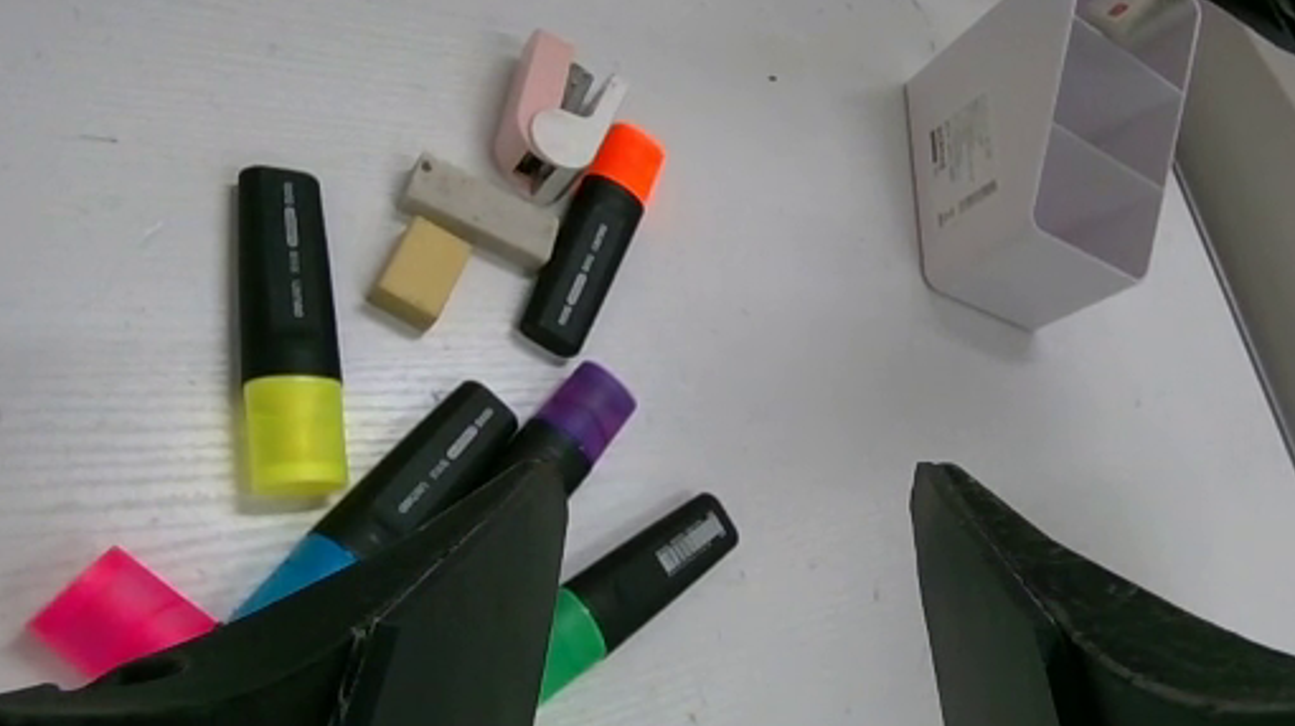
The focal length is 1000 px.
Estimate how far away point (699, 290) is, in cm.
41.6
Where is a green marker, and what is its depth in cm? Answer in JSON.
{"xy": [641, 580], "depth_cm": 33.5}
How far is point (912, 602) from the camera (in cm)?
42.8
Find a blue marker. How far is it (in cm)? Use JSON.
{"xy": [448, 458], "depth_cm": 30.8}
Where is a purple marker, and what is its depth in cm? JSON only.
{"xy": [577, 422], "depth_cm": 34.0}
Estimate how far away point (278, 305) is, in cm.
29.0
